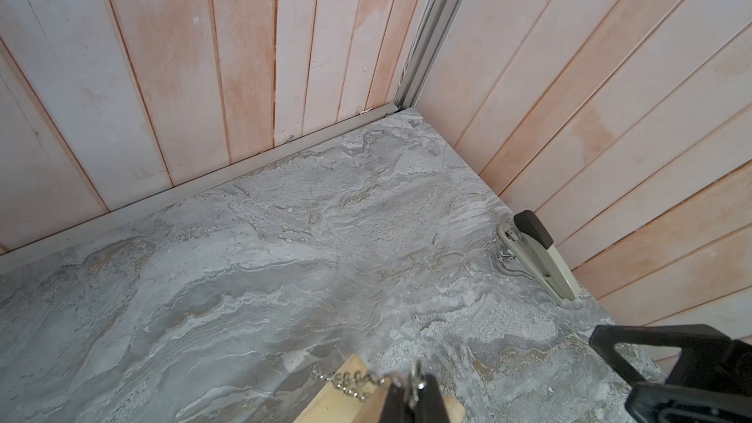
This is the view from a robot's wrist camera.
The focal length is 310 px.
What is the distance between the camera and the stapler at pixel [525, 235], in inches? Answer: 19.5 in, roughly.
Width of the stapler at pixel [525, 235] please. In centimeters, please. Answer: The stapler at pixel [525, 235]: about 5.5 cm.
